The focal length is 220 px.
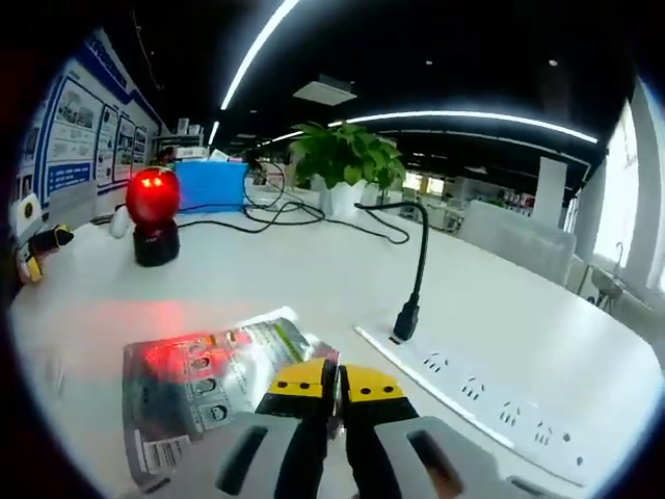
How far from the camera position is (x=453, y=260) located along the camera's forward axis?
0.463 m

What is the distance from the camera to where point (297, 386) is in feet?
0.257

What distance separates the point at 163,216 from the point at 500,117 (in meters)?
4.011

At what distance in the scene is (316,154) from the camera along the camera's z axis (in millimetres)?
571

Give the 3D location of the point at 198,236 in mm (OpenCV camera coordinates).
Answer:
(-284, -39, 357)

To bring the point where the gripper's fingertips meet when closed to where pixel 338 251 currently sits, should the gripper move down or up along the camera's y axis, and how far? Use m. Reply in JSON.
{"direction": "up", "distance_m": 0.065}

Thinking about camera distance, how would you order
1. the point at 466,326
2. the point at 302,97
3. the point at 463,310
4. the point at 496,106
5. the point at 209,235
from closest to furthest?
1. the point at 466,326
2. the point at 463,310
3. the point at 209,235
4. the point at 496,106
5. the point at 302,97

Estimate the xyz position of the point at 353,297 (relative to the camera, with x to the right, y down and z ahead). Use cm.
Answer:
(1.0, 4.8, 25.2)

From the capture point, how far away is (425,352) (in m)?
0.175

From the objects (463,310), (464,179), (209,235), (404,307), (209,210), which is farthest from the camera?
(464,179)

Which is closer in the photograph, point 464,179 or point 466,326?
point 466,326

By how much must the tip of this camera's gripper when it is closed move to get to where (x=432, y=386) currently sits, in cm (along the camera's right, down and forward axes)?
(5.5, 4.4, 1.0)

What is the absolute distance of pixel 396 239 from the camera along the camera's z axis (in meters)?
0.548

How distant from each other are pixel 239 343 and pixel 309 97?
4425 mm

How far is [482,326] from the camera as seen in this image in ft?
0.721

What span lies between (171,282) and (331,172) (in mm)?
504

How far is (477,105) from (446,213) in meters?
2.014

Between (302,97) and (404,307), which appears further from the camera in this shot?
(302,97)

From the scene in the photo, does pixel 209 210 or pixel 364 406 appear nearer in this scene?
pixel 364 406

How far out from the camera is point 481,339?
0.196 meters

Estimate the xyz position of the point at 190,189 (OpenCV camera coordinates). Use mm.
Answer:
(-417, -181, 466)

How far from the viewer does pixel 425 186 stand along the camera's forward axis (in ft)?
16.385

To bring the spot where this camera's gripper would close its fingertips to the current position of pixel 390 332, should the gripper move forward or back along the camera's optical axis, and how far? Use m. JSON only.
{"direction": "forward", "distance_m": 0.071}

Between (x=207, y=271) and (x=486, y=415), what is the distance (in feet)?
1.089

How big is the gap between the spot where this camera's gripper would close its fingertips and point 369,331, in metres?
0.072

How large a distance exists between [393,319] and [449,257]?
336 millimetres

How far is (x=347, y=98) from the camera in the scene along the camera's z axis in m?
3.198
